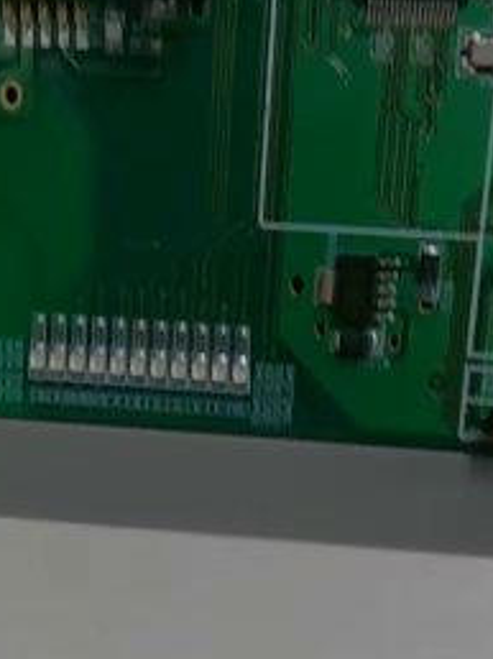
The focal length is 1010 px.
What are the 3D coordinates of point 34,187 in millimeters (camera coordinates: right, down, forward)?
(-20, -13, 99)

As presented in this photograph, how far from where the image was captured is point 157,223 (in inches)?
3.88

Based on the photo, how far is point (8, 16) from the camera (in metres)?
0.098

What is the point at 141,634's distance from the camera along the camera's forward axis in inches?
6.98

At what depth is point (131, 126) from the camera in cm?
9.8

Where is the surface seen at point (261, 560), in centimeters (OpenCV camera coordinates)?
(0.3, 4.1, 17.3)

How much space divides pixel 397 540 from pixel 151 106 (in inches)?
1.88

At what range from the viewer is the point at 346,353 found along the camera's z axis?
9.7 centimetres

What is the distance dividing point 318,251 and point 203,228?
0.036 feet

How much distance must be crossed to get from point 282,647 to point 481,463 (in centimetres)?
9.1

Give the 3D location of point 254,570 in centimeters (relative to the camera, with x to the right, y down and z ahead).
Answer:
(0.1, 4.3, 17.3)

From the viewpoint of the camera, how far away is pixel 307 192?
0.319ft

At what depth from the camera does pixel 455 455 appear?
98 mm

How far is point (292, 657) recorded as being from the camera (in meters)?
0.175

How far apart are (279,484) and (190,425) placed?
11mm

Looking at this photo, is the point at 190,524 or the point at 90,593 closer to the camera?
the point at 190,524

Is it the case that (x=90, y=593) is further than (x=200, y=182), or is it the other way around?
(x=90, y=593)

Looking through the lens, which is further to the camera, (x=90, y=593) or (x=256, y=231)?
(x=90, y=593)

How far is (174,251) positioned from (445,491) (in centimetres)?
3.5

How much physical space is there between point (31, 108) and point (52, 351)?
0.90 inches

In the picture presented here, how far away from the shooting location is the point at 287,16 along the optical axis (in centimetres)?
9.6
